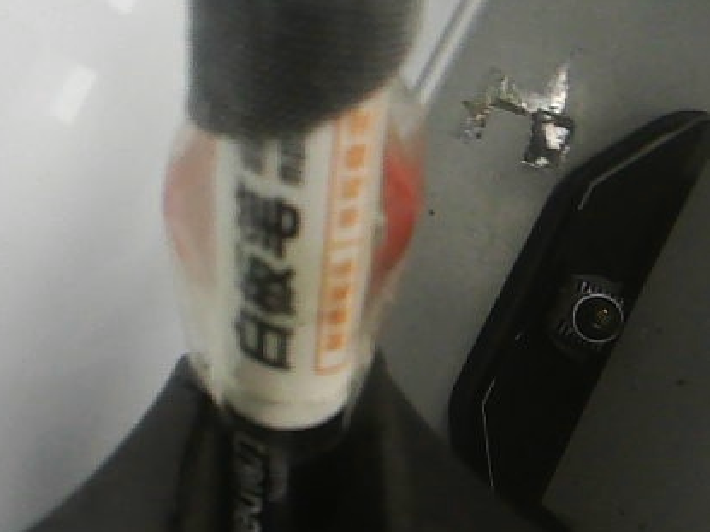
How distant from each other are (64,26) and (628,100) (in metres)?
0.937

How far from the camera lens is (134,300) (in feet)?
0.940

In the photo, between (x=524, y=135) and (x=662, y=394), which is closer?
(x=662, y=394)

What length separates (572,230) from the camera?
38.02 inches

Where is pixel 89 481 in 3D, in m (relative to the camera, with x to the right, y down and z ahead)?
(-0.029, 0.023, 0.091)

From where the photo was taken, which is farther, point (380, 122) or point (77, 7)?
point (77, 7)

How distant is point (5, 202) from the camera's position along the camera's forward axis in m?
0.234

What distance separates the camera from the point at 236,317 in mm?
90

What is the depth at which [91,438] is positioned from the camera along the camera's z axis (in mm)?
296

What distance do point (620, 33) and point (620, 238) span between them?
294mm

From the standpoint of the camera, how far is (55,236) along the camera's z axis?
0.251 metres

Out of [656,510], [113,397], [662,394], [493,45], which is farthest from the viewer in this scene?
[493,45]

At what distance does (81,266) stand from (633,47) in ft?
3.080

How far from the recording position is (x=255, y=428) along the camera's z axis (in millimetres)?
97

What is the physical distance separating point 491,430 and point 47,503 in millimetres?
723

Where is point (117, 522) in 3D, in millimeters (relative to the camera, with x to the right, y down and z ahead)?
(-22, 24, 79)

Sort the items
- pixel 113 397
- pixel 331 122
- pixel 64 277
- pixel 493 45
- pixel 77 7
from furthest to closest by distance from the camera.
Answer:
pixel 493 45
pixel 113 397
pixel 64 277
pixel 77 7
pixel 331 122

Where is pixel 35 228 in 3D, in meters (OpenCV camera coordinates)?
(-0.096, -0.011, 0.245)

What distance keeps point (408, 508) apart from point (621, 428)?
0.756 meters

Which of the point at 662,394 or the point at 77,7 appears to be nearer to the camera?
the point at 77,7

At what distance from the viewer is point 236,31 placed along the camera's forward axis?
0.071 m

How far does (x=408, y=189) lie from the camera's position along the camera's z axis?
0.101 meters

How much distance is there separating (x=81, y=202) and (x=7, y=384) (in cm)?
6.2
